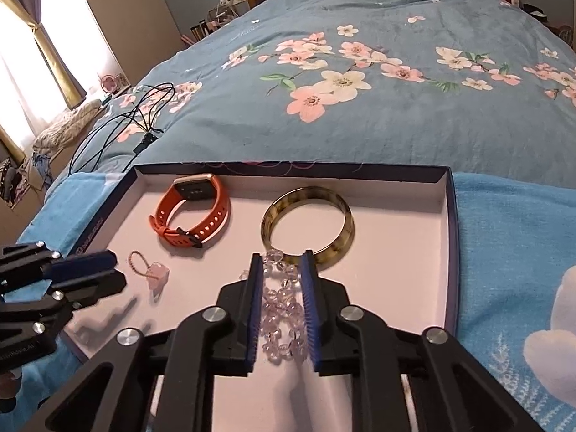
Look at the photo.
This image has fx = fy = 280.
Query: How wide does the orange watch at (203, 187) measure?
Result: 0.07 metres.
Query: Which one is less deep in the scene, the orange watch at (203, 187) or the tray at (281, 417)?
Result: The tray.
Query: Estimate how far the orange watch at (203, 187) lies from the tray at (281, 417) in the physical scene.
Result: 0.18 metres.
